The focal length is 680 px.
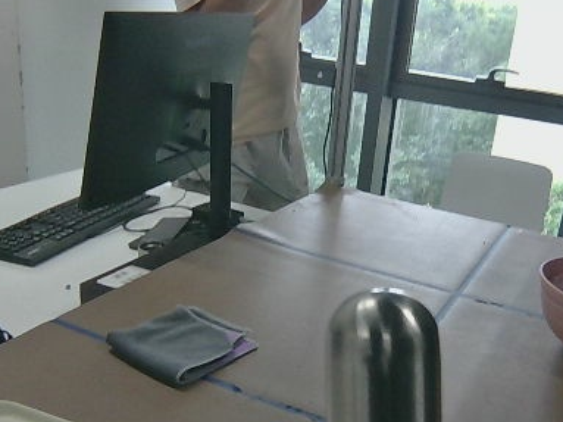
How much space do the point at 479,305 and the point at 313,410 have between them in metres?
0.383

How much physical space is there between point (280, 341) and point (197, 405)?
0.165m

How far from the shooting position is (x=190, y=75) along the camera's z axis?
4.201ft

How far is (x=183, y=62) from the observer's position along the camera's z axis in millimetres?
1240

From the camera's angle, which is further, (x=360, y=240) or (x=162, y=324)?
(x=360, y=240)

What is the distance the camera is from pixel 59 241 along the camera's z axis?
1309mm

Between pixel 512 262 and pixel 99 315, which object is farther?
pixel 512 262

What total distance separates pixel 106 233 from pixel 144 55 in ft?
1.407

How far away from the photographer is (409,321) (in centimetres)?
13.2

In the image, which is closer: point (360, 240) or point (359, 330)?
point (359, 330)

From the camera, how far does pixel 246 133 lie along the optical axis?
70.95 inches

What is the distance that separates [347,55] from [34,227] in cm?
70.6

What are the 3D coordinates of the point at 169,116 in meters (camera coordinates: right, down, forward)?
(-0.197, -0.166, 1.256)

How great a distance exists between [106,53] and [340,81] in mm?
550

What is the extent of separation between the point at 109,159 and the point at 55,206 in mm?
430

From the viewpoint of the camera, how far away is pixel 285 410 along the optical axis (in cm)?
69.6

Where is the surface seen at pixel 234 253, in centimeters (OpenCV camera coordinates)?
(-7.4, 6.8, 109.1)

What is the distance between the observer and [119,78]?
107.9 centimetres

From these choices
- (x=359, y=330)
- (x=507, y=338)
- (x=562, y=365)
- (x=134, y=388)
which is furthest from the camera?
(x=507, y=338)

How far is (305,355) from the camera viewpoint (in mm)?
806

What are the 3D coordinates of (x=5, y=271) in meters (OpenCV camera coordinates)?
(-0.470, 0.105, 1.209)

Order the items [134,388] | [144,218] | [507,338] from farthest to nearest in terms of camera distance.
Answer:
[144,218]
[507,338]
[134,388]

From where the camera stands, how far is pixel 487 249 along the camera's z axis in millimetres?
1202
